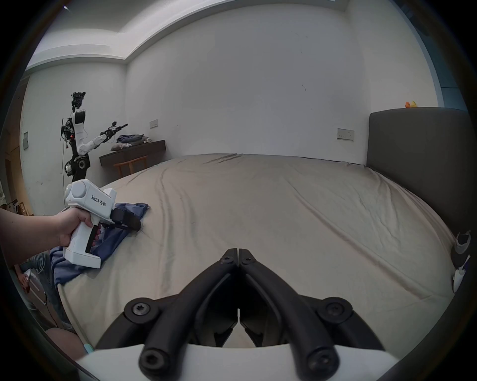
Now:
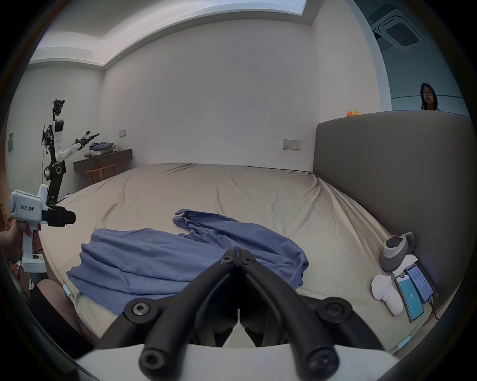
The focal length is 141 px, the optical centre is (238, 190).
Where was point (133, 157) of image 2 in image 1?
[166, 149]
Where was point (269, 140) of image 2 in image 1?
[323, 129]
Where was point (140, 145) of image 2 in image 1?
[174, 136]
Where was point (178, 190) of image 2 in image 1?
[237, 182]
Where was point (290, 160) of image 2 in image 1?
[344, 152]
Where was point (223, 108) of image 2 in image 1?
[270, 93]
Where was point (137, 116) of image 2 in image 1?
[169, 105]
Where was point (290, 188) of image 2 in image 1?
[361, 182]
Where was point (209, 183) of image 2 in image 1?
[272, 175]
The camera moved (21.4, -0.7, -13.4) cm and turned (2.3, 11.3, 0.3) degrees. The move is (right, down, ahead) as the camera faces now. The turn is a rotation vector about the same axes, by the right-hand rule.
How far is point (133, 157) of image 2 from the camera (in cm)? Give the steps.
In image 1: (166, 149)
Lens distortion: too large to triangulate
Estimated depth ≈ 153.9 cm
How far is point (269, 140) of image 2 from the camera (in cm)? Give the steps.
In image 1: (323, 129)
Lens distortion: too large to triangulate
Estimated depth ≈ 128.4 cm
